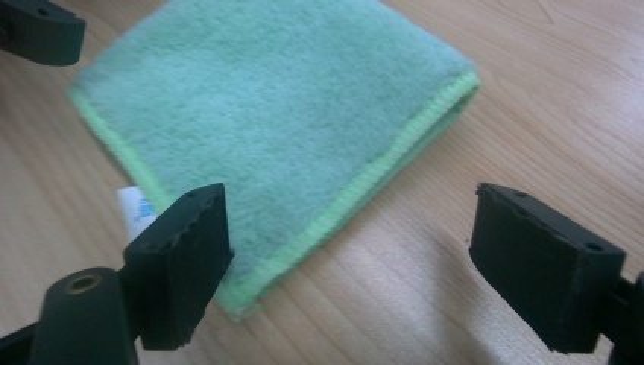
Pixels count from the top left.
[request] The towel at x=266, y=98 to the small white tag at x=132, y=204, how far? Answer in a sentence.
[reply] In the real scene, the towel at x=266, y=98 and the small white tag at x=132, y=204 are separated by 5.5 cm, point to point.
[request] Estimate depth: the towel at x=266, y=98. Answer in a sentence.
[reply] The estimated depth of the towel at x=266, y=98 from the camera is 11.6 cm.
[request] Please tell me the depth of the small white tag at x=132, y=204 as seen from the camera. Answer in a sentence.
[reply] From the viewpoint of this photo, the small white tag at x=132, y=204 is 10.1 cm away.
[request] How far is point x=164, y=187 from me, looking through this camera? Answer in a sentence.
[reply] In camera coordinates, point x=164, y=187 has a depth of 10.2 cm.
[request] Answer this for the image: point x=72, y=259 closer to the camera than point x=527, y=256?
[reply] nope
[request] What's the distance from my viewpoint to point x=501, y=314? Answer in a sentence.
[reply] Point x=501, y=314 lies at roughly 10.5 cm from the camera.
[request] Estimate the camera's range to point x=306, y=134. Answer in a sentence.
[reply] From the viewpoint of this photo, point x=306, y=134 is 10.6 cm away.
[request] What's the camera depth reading for point x=380, y=70? Answer in a sentence.
[reply] The estimated depth of point x=380, y=70 from the camera is 11.1 cm.
